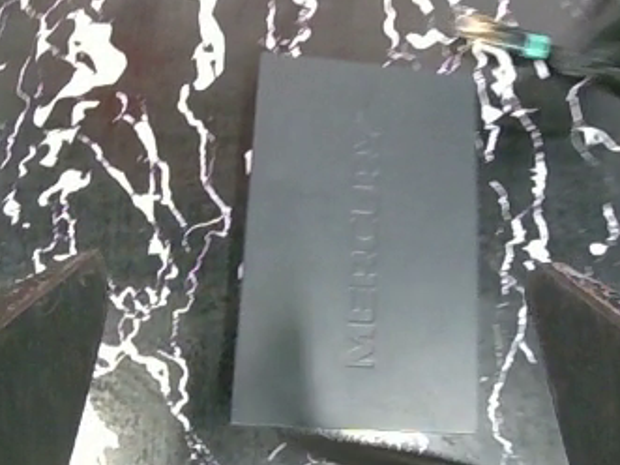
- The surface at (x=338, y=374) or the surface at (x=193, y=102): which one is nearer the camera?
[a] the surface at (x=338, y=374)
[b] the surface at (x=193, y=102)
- [a] the surface at (x=338, y=374)
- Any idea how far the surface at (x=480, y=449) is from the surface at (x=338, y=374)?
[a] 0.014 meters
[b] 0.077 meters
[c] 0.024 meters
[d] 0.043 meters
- [b] 0.077 meters
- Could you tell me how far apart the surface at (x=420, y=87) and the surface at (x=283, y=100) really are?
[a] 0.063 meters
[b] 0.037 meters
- [a] 0.063 meters
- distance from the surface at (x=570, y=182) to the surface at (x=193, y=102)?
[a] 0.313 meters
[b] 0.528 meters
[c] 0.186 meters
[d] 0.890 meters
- [c] 0.186 meters
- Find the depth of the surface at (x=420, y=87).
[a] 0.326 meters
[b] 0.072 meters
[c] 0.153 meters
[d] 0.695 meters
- [a] 0.326 meters
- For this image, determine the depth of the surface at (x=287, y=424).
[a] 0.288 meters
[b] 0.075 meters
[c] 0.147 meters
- [a] 0.288 meters
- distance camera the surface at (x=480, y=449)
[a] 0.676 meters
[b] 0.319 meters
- [b] 0.319 meters
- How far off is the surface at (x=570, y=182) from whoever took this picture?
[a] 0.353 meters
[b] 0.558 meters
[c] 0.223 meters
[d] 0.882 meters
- [a] 0.353 meters
